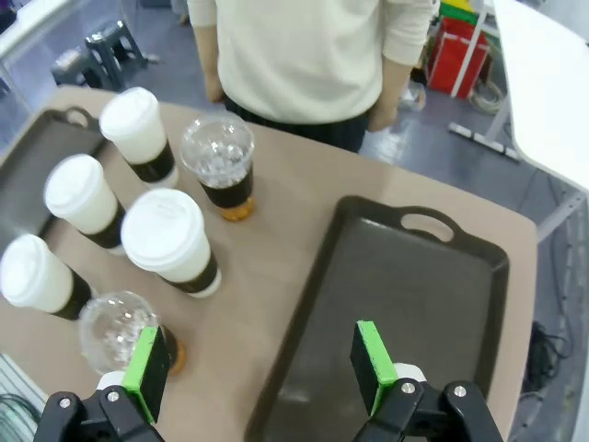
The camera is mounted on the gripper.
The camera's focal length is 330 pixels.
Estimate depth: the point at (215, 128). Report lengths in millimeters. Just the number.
369
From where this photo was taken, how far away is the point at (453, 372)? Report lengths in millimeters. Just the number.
392
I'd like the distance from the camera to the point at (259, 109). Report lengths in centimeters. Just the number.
63
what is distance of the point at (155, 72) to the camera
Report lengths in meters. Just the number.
2.04
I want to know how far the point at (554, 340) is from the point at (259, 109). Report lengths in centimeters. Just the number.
164
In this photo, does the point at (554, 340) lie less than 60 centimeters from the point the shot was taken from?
No.
